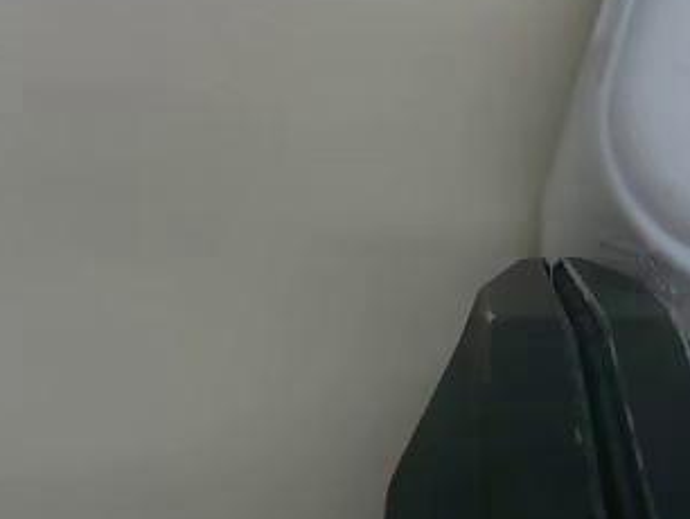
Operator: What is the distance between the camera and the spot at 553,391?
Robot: The distance from the camera to the spot at 553,391 is 7 centimeters.
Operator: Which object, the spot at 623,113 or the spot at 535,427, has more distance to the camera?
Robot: Of the spot at 623,113 and the spot at 535,427, the one sitting further away is the spot at 623,113.
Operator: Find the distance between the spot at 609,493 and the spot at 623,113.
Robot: The straight-line distance between the spot at 609,493 and the spot at 623,113 is 4 centimeters.
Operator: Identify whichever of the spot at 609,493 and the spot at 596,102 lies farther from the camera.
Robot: For the spot at 609,493 versus the spot at 596,102, the deeper object is the spot at 596,102.
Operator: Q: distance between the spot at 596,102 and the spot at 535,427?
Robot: The segment joining the spot at 596,102 and the spot at 535,427 has a length of 4 centimeters.
